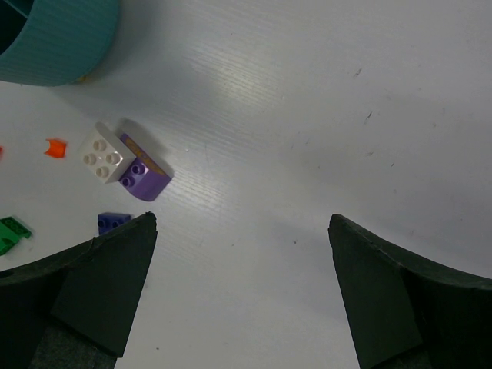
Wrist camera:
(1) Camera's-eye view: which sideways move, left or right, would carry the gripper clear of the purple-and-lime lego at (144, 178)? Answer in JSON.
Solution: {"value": "right"}
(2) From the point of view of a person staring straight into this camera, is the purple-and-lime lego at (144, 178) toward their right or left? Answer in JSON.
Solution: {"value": "right"}
